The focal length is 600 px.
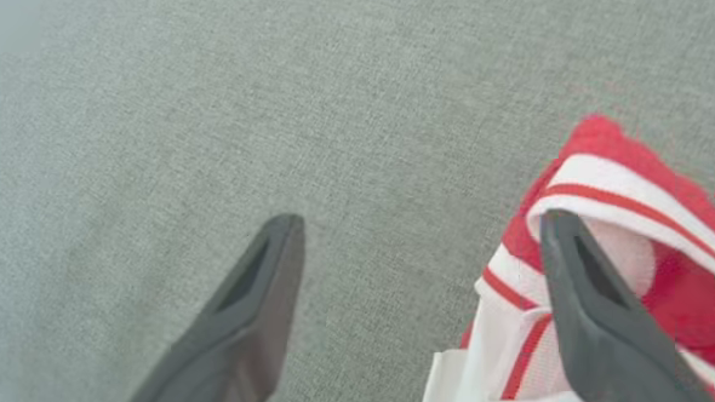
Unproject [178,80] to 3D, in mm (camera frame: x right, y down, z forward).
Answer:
(-96, -66, 341)

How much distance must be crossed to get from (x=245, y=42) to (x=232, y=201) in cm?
9.5

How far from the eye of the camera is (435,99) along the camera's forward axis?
0.842 ft

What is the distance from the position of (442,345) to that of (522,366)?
4.7cm

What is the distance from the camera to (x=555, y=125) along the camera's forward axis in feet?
0.743

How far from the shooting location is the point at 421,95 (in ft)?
0.858

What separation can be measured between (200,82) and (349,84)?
9.3 cm

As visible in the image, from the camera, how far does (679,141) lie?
0.201 metres

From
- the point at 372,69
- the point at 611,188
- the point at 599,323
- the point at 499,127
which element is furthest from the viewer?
the point at 372,69

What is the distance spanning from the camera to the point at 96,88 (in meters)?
0.376

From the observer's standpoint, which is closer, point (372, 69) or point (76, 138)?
point (372, 69)

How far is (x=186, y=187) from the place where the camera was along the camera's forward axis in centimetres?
30.4

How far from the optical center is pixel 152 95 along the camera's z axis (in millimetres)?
347

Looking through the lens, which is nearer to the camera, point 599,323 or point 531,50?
point 599,323

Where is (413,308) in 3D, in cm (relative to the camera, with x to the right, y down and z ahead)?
(2.1, 4.0, 22.2)

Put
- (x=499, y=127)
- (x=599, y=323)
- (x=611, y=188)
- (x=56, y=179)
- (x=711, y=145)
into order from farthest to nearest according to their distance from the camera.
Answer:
1. (x=56, y=179)
2. (x=499, y=127)
3. (x=711, y=145)
4. (x=611, y=188)
5. (x=599, y=323)

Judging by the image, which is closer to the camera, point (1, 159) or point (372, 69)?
point (372, 69)

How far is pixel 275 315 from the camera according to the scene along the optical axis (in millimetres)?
92

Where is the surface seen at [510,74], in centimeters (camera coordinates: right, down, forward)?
(6.5, -5.4, 24.6)

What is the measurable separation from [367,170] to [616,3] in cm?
12.7

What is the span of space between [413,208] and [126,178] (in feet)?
0.548

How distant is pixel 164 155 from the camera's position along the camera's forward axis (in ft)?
1.051
